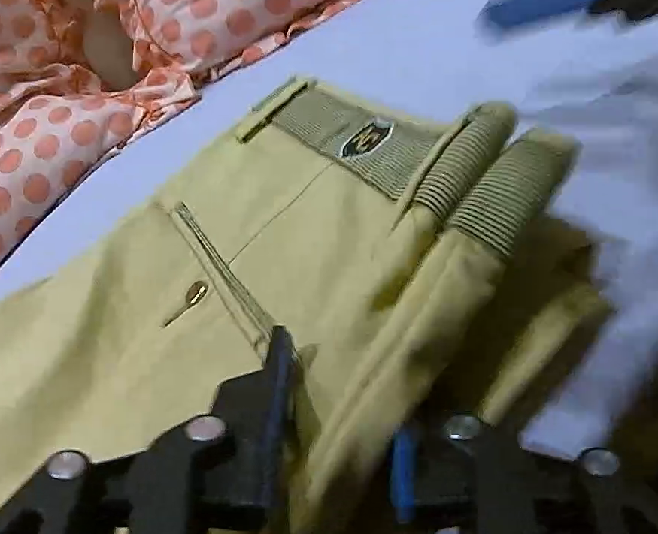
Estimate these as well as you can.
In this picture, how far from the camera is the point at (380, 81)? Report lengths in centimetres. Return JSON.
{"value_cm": 27.4}

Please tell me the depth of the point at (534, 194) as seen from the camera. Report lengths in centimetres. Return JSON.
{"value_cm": 10.3}

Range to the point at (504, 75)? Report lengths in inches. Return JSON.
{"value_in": 8.8}

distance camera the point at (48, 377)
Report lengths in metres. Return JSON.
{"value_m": 0.178}

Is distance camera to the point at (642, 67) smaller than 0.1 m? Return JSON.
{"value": false}

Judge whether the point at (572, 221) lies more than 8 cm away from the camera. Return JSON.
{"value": true}

